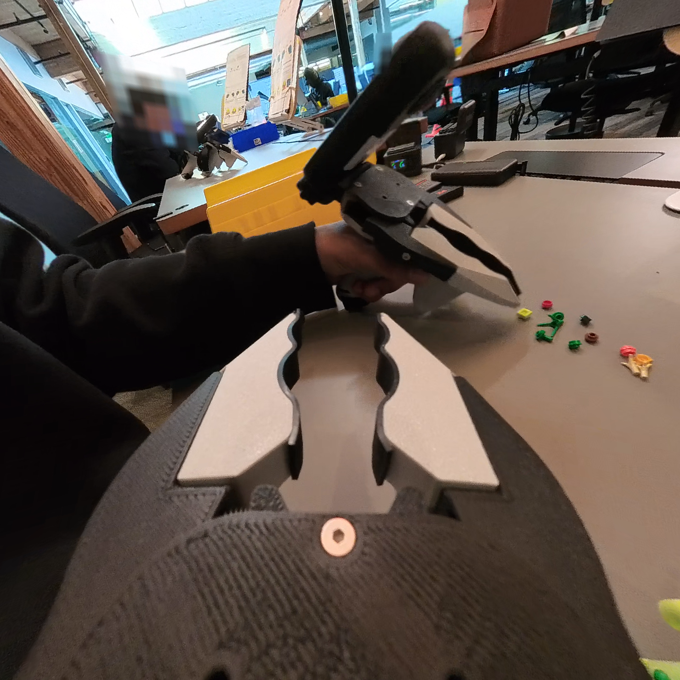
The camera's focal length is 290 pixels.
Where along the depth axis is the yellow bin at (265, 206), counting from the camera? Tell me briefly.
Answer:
The yellow bin at (265, 206) appears at a camera distance of 17.0 in.
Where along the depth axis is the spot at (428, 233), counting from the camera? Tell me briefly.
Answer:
The spot at (428, 233) appears at a camera distance of 8.2 in.
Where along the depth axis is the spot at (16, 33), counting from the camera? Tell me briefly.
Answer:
The spot at (16, 33) appears at a camera distance of 174.0 in.
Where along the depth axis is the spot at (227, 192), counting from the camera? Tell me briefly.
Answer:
The spot at (227, 192) appears at a camera distance of 22.6 in.
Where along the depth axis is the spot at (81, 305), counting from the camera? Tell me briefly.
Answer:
The spot at (81, 305) appears at a camera distance of 9.9 in.
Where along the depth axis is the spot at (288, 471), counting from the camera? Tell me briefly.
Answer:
The spot at (288, 471) appears at a camera distance of 2.9 in.
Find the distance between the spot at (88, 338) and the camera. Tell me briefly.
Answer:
The estimated depth of the spot at (88, 338) from the camera is 9.8 in.
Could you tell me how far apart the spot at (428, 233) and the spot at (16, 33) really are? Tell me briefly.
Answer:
The straight-line distance between the spot at (428, 233) and the spot at (16, 33) is 318.2 in.
